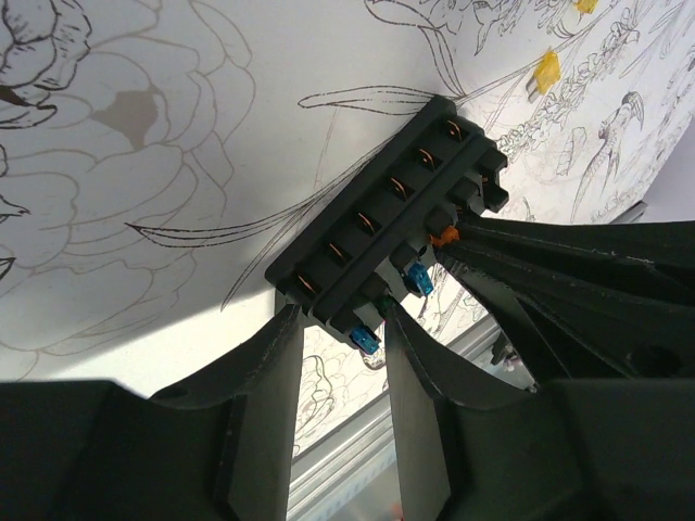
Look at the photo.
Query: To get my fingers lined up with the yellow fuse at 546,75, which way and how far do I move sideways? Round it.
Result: 10cm to the right, approximately.
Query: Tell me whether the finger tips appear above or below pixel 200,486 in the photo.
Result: The finger tips appear above pixel 200,486 in the photo.
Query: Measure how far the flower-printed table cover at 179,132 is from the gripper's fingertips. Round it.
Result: That's about 8cm.
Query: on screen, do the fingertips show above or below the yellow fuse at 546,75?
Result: The fingertips appear below the yellow fuse at 546,75 in the picture.
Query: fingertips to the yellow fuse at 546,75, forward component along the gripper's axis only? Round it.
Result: 12cm in the pointing direction.
